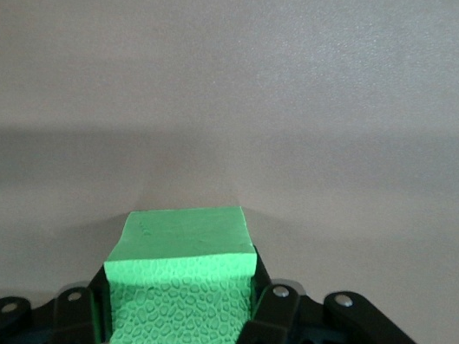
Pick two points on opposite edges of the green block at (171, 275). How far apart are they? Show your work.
True span ≈ 5.5 cm
Edge pixels: (107, 275), (252, 275)
Apparent span = 252 − 107 = 145 px
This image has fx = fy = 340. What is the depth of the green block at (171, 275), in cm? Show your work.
Distance = focal length × true span ÷ apparent span = 340 × 5.5 ÷ 145 = 12.9 cm
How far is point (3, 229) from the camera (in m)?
0.18
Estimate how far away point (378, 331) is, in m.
0.09
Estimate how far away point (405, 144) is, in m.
0.18
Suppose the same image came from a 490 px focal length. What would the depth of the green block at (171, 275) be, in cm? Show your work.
Distance = focal length × true span ÷ apparent span = 490 × 5.5 ÷ 145 = 18.6 cm
